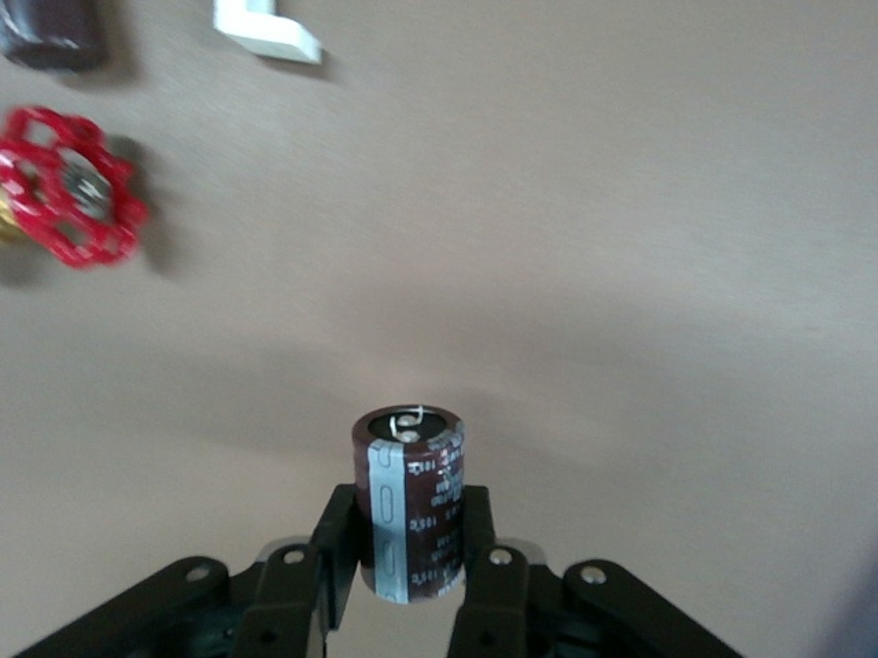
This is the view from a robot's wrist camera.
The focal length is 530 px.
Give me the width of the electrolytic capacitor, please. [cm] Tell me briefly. The electrolytic capacitor: about 2.7 cm.
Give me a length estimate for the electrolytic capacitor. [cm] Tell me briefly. Roughly 5.3 cm.
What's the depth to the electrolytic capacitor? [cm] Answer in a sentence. It's roughly 13.7 cm from the lens.
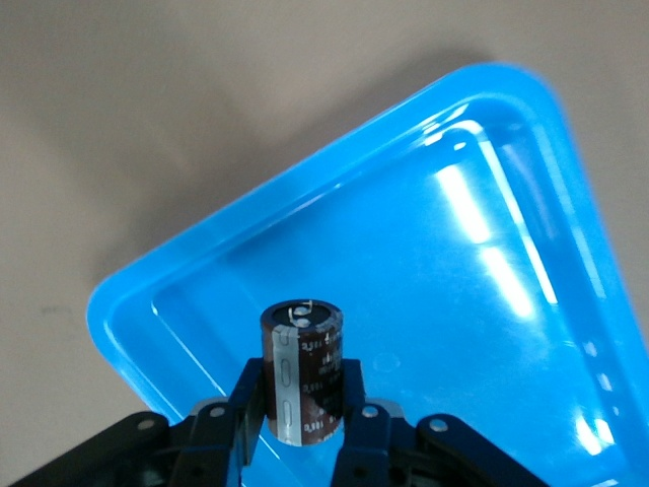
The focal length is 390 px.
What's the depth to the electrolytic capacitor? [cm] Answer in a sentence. It's roughly 13.3 cm from the lens.
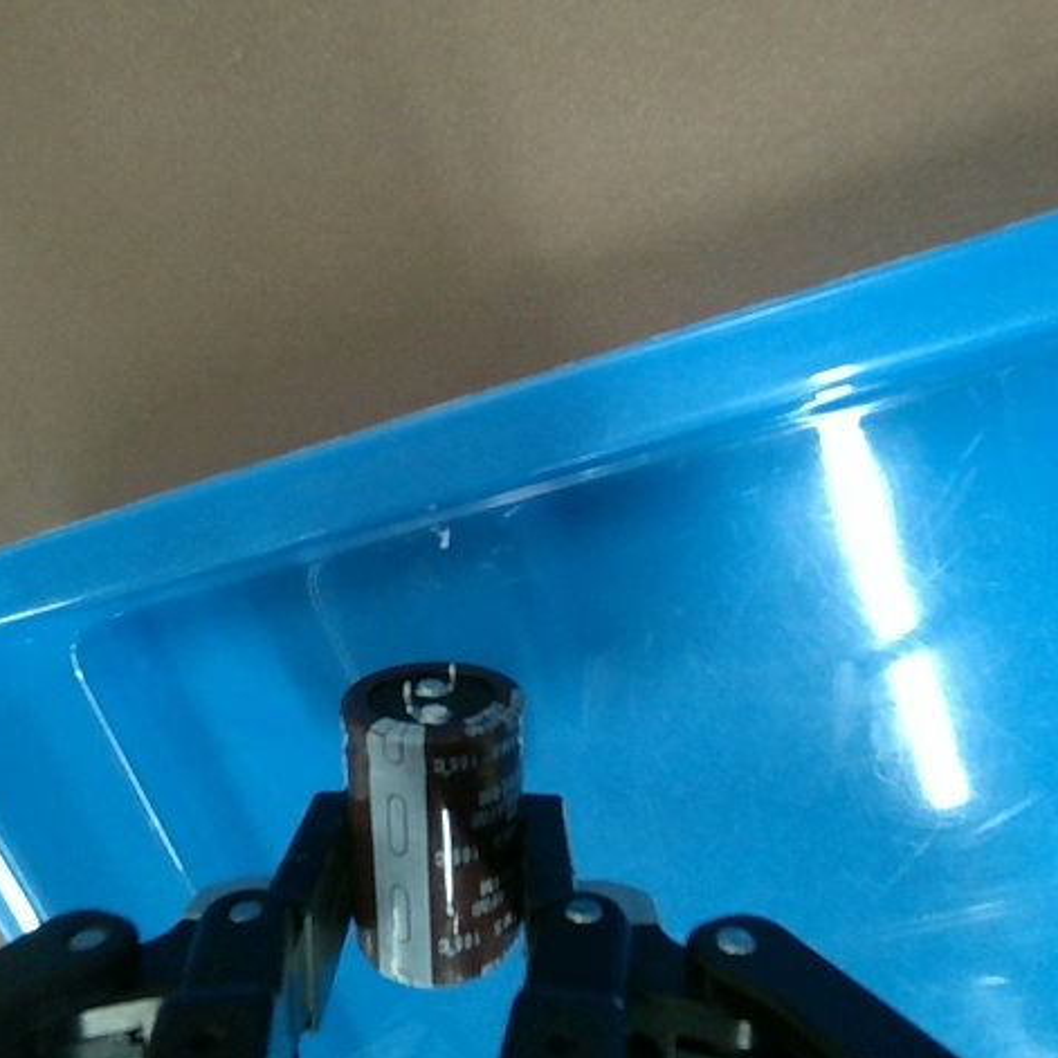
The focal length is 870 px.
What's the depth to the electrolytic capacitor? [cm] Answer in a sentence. It's roughly 13.0 cm from the lens.
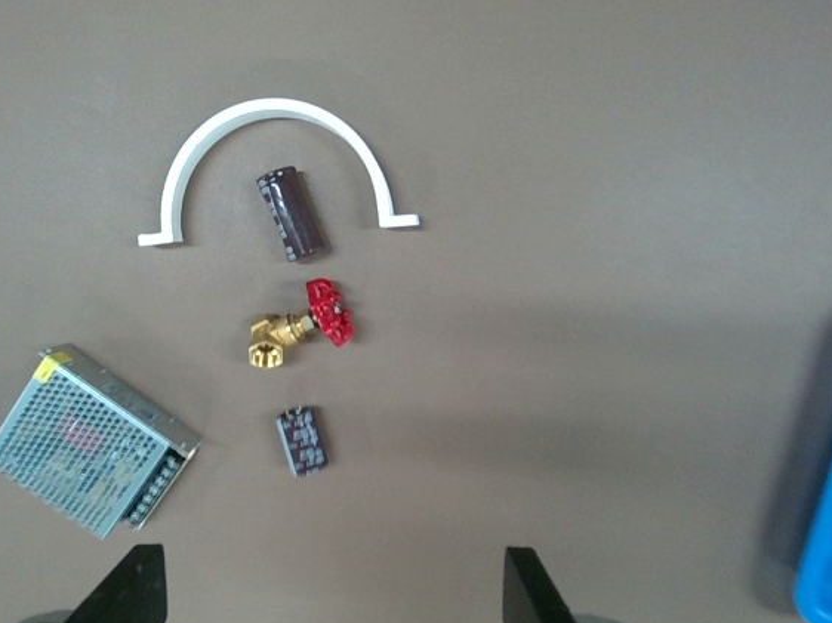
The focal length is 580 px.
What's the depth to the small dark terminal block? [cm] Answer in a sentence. It's roughly 43.1 cm from the lens.
